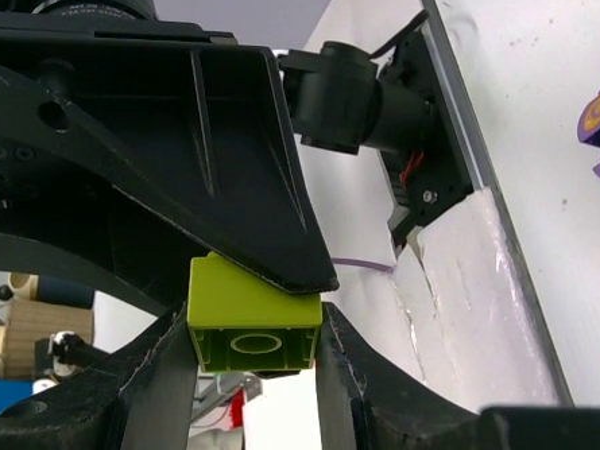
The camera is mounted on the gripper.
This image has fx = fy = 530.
Input: How wide should I open the fingers to get around the lime green studded brick near (247,325)?
A. 0.07 m
B. 0.03 m
C. 0.05 m
Output: B
Input: What's the depth of the lime green studded brick near (247,325) in this frame?
A. 0.27 m
B. 0.12 m
Output: B
